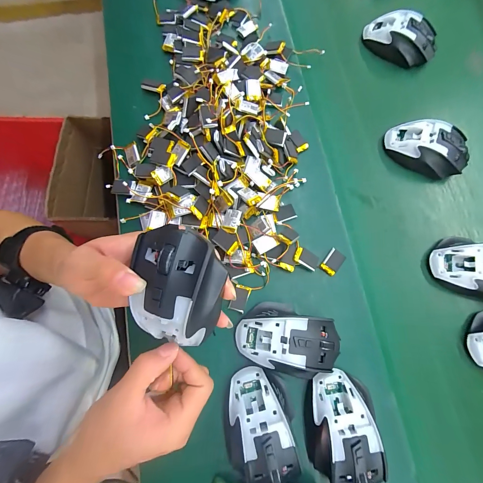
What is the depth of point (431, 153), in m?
0.361
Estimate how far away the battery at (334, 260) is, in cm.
34.0
